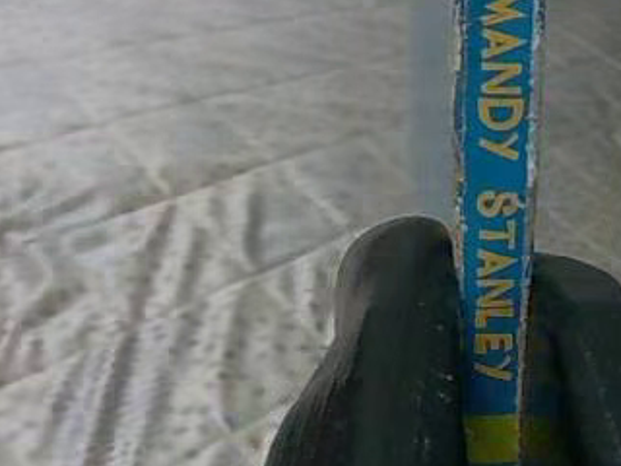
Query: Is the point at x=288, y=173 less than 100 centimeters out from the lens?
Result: yes
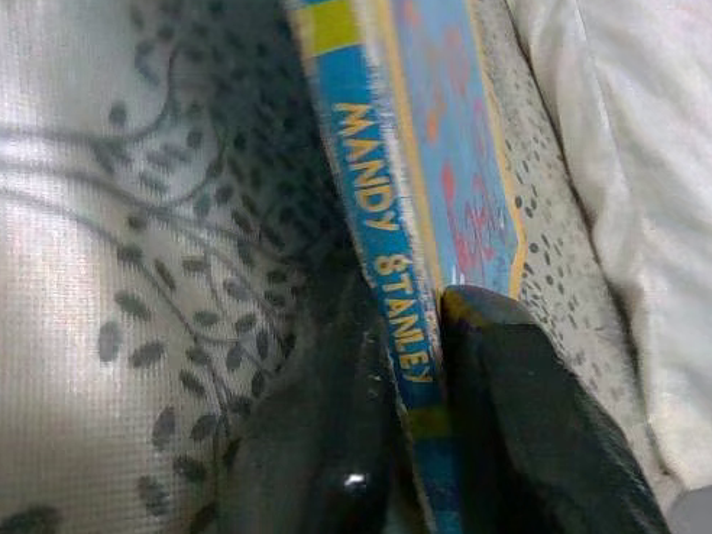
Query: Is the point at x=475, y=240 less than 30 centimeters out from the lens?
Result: yes
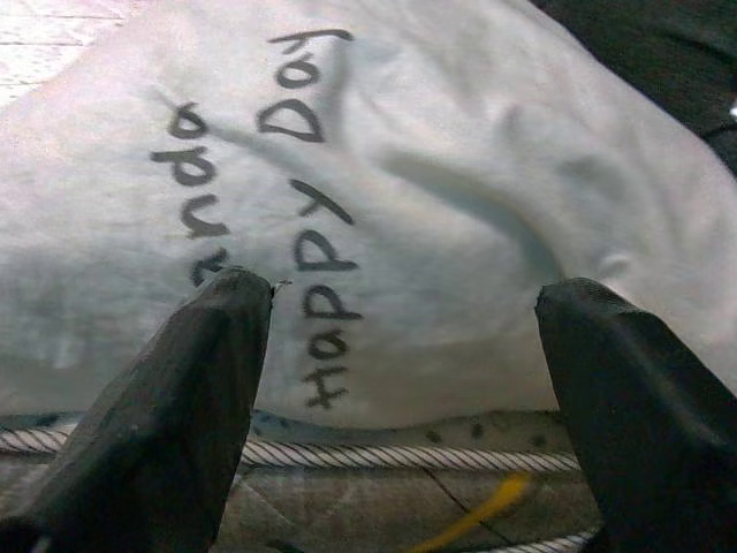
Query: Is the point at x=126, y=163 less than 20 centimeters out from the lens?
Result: yes
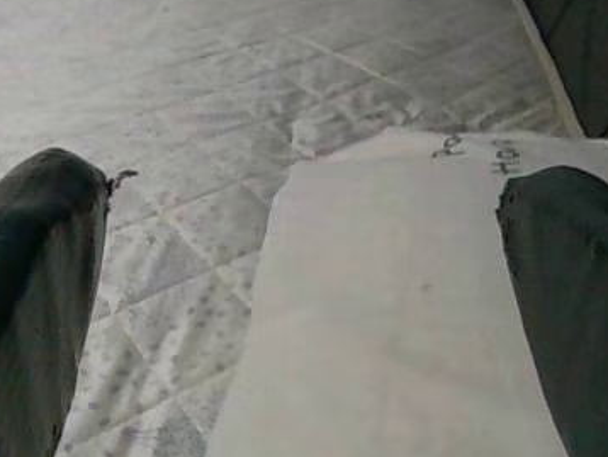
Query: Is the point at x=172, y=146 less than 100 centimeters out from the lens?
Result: yes
